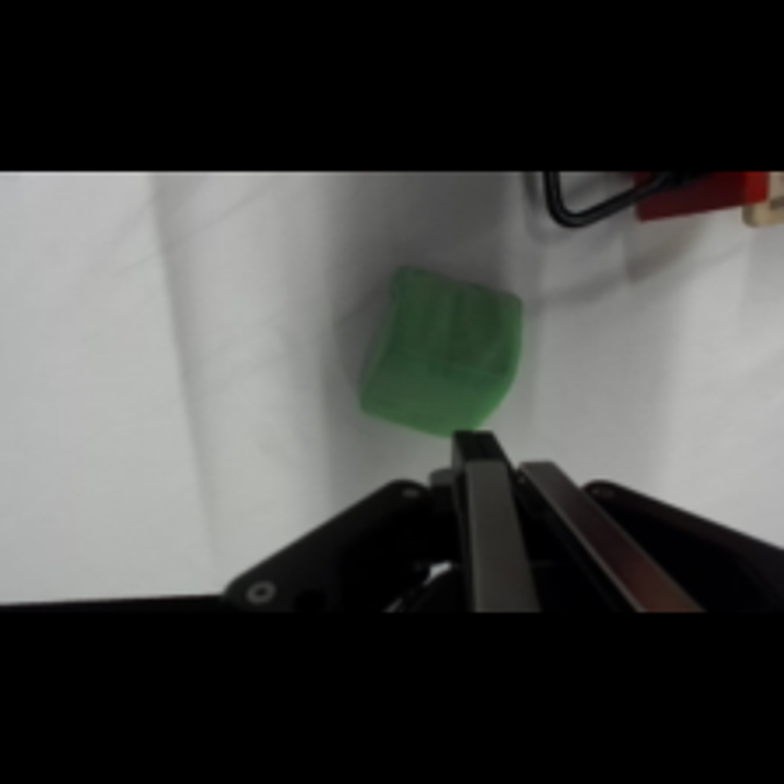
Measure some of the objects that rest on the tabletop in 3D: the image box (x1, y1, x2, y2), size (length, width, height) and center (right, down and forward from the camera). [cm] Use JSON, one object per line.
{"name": "green cube", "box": [360, 270, 522, 438], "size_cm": [9.5, 8.4, 3.9], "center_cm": [3.0, -2.2, 26.3]}

